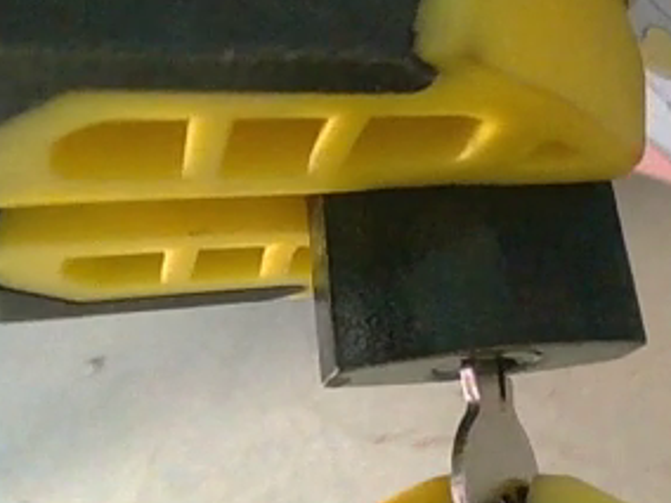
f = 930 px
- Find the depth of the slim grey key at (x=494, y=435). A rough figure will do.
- About 9 centimeters.
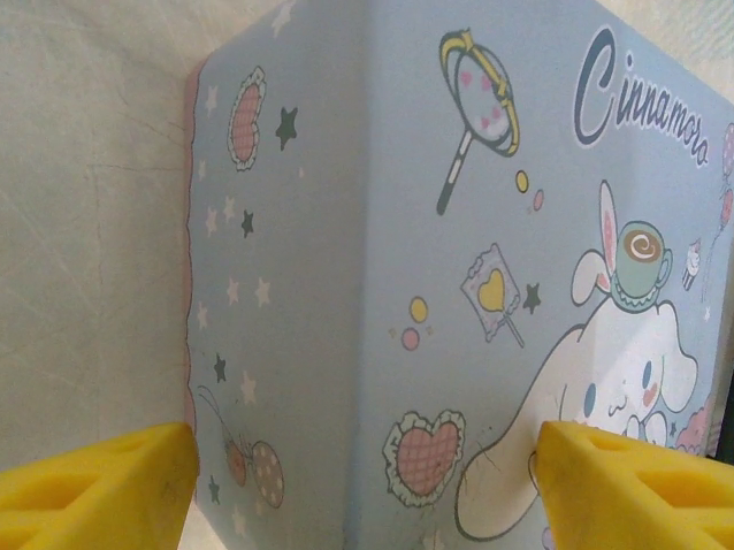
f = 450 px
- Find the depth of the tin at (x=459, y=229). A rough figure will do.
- About 7 centimeters.
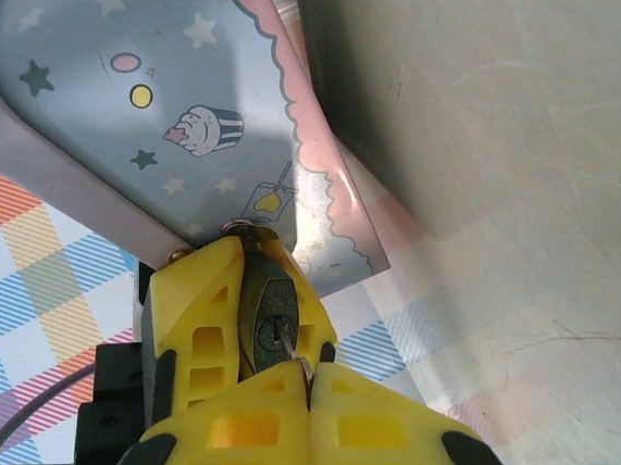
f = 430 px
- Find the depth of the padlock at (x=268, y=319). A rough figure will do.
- About 13 centimeters.
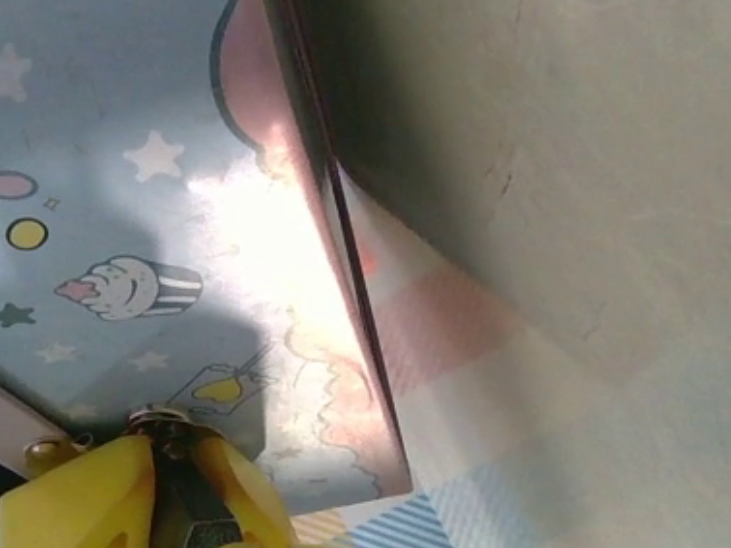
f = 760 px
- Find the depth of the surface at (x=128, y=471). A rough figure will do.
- About 12 centimeters.
